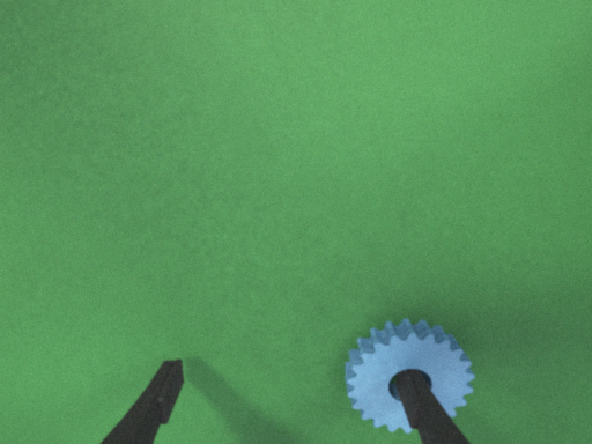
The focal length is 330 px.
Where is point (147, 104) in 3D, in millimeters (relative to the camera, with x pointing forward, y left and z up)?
(94, 43, 34)

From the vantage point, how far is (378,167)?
98mm

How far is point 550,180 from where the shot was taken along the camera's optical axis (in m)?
0.10

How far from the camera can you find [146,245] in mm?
108

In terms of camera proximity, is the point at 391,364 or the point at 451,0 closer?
the point at 451,0

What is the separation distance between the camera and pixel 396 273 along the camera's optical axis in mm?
109

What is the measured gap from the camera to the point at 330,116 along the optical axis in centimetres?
9.4

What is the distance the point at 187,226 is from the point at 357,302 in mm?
62

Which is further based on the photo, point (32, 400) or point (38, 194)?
point (32, 400)

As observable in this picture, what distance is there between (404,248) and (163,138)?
82 millimetres

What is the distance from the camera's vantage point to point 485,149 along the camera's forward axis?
95 millimetres

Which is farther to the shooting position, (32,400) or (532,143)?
(32,400)

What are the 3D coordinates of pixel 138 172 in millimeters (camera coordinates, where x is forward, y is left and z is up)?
(100, 48, 15)

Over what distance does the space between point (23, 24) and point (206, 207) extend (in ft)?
0.22

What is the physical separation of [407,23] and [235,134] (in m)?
0.06

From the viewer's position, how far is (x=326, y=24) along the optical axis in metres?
0.09

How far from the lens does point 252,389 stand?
125 millimetres
